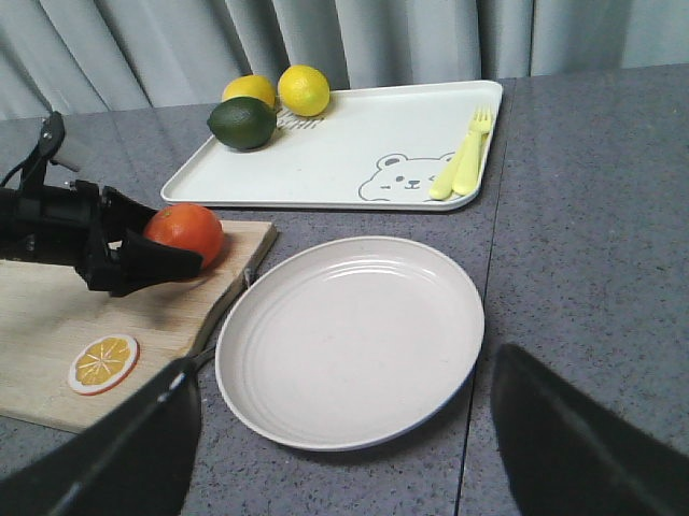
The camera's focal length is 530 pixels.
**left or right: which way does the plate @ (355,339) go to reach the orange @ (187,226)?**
left

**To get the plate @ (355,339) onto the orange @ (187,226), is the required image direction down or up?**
up

